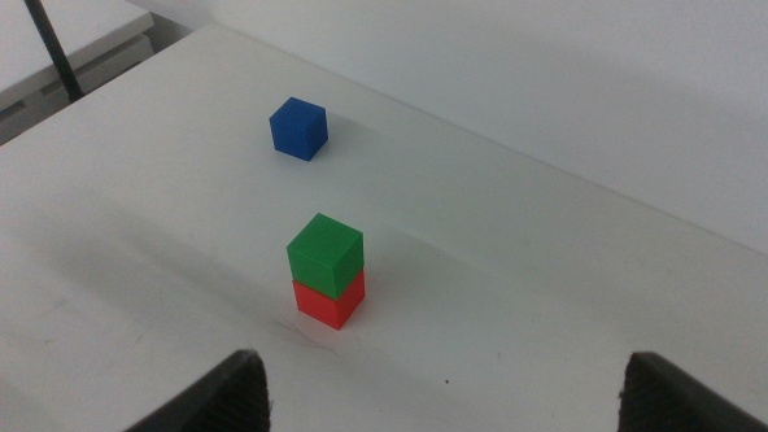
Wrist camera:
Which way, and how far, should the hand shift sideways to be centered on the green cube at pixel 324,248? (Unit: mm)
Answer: 89 millimetres left, approximately.
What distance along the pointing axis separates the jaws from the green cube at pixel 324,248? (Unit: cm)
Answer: About 38.5 centimetres.
